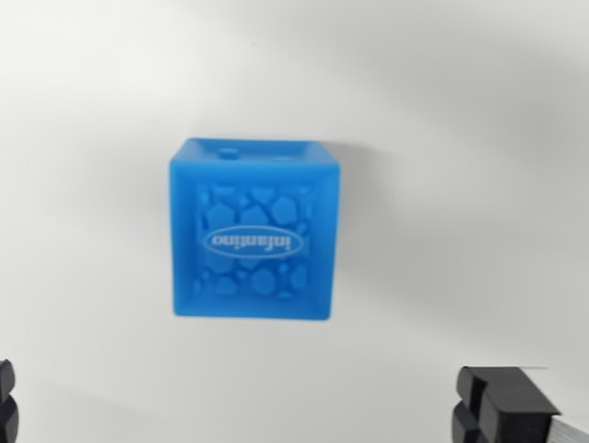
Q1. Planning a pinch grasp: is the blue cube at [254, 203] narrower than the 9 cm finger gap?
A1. yes

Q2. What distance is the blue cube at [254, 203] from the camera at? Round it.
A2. 18 cm, roughly.

